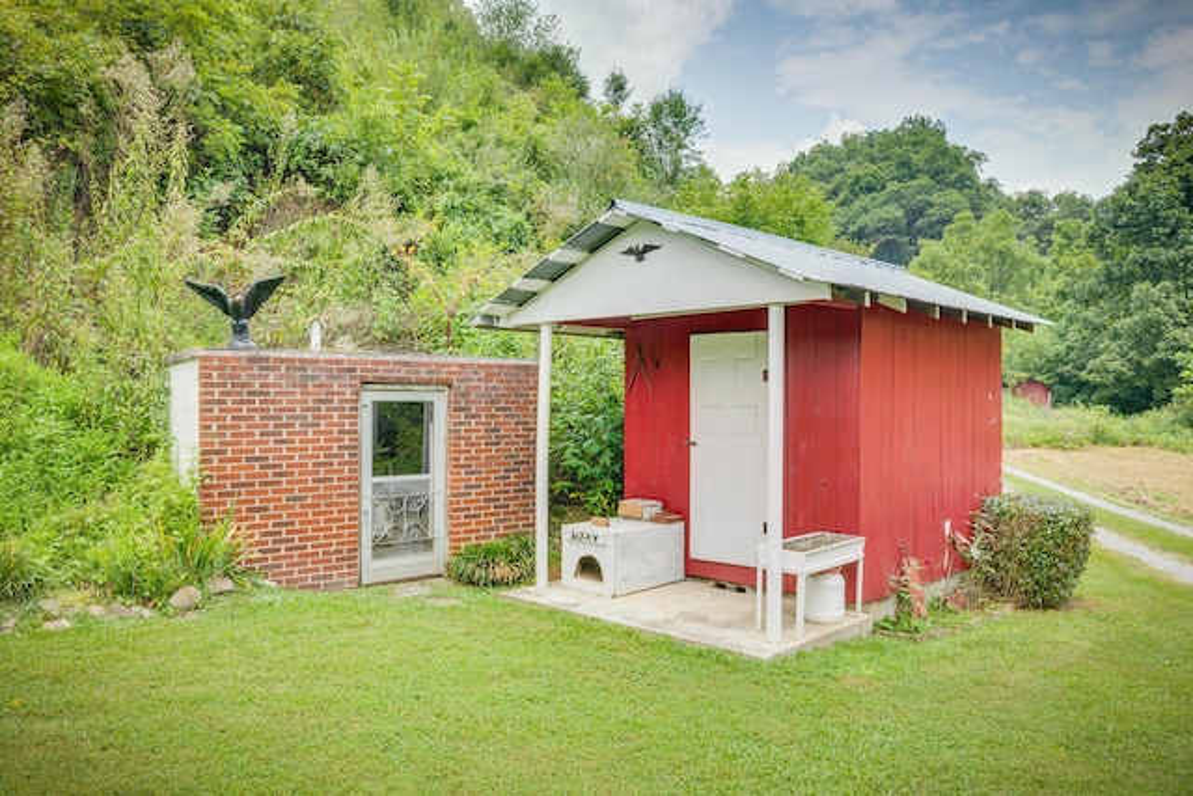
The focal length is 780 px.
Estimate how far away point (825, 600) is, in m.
5.590
